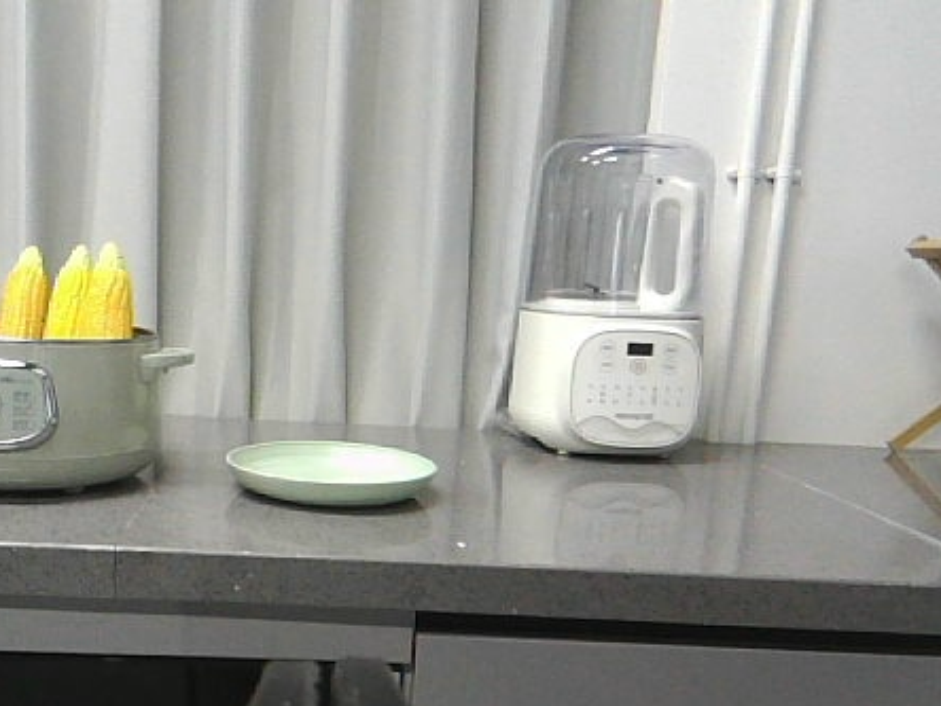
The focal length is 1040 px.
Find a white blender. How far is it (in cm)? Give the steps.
Pixel: (607, 372)
Edges: (600, 451), (619, 136)
Size in the image = √((619 - 600)² + (451 - 136)²) = 316 px
True size ≈ 35.9 cm
Depth = focal length × true size / size in the image = 1040 × 35.9 / 316 = 118.2 cm
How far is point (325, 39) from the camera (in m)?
1.284
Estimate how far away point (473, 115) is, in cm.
130.6
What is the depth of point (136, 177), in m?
1.311
